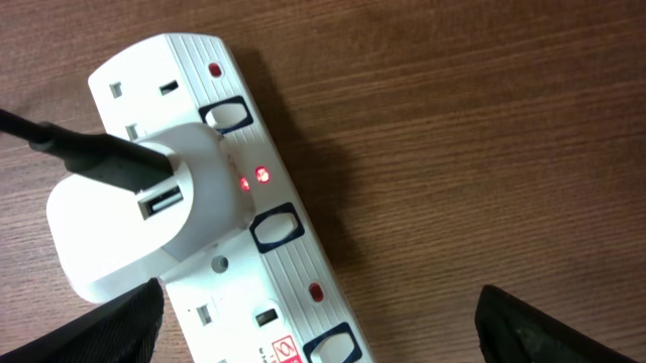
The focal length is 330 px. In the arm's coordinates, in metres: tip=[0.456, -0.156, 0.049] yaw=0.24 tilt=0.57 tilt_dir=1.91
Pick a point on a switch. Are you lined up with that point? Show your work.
Switch: pixel (279, 225)
Going straight down, the gripper lands at: (326, 278)
Offset right in the image ≈ -0.020 m
Offset up in the image ≈ 0.021 m
Image right, in the arm's axes = (cos(yaw), sin(yaw)) = (cos(0.24), sin(0.24)) = (0.971, 0.238)
Image up, in the arm's axes = (-sin(yaw), cos(yaw)) = (-0.238, 0.971)
Move = offset right * image right + offset up * image up = -0.020 * (0.971, 0.238) + 0.021 * (-0.238, 0.971) = (-0.024, 0.016) m
Target = tip + move = (0.456, -0.156) + (-0.024, 0.016) = (0.432, -0.140) m
Distance to move = sqrt((-0.024)^2 + 0.016^2) = 0.029 m
Lined up (within 0.02 m)? 0.029 >= 0.02, so no
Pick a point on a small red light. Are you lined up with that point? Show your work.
Small red light: pixel (245, 186)
Going straight down, the gripper lands at: (326, 278)
Offset right in the image ≈ -0.028 m
Offset up in the image ≈ 0.036 m
Image right, in the arm's axes = (cos(yaw), sin(yaw)) = (cos(0.24), sin(0.24)) = (0.971, 0.238)
Image up, in the arm's axes = (-sin(yaw), cos(yaw)) = (-0.238, 0.971)
Move = offset right * image right + offset up * image up = -0.028 * (0.971, 0.238) + 0.036 * (-0.238, 0.971) = (-0.036, 0.028) m
Target = tip + move = (0.456, -0.156) + (-0.036, 0.028) = (0.420, -0.128) m
Distance to move = sqrt((-0.036)^2 + 0.028^2) = 0.046 m
Lined up (within 0.02 m)? 0.046 >= 0.02, so no
